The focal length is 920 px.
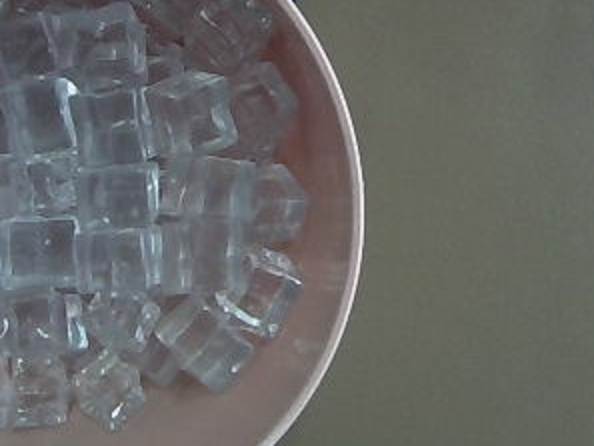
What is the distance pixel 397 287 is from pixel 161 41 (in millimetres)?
139

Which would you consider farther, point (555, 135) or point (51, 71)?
point (555, 135)

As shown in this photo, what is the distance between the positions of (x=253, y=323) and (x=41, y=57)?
11.4 cm

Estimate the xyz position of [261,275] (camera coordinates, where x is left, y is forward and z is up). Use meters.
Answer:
(0.012, 0.319, -0.017)

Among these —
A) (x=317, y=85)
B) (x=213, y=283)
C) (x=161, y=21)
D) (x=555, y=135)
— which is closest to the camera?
(x=317, y=85)

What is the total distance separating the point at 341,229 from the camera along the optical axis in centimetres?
29.0

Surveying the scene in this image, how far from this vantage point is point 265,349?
0.319 metres

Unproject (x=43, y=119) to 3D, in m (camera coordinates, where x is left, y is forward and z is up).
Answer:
(0.083, 0.300, 0.034)

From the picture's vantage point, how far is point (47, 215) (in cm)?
30.6

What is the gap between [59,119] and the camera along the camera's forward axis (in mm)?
299

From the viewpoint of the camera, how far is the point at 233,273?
31.7 cm

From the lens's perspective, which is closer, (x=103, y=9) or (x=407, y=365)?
(x=103, y=9)

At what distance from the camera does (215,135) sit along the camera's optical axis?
303mm

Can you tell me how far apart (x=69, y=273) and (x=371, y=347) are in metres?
0.127

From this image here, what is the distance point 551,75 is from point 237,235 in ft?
0.458

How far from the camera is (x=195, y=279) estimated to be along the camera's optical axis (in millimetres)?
318

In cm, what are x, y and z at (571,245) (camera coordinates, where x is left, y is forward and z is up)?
(-10.8, 36.6, -0.9)

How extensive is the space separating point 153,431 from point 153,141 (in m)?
0.102

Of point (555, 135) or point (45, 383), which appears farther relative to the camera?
point (555, 135)

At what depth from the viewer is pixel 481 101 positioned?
35.6 cm

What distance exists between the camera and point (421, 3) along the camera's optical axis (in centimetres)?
34.9

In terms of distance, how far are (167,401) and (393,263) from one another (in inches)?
4.01

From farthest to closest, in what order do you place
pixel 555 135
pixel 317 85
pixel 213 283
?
pixel 555 135, pixel 213 283, pixel 317 85
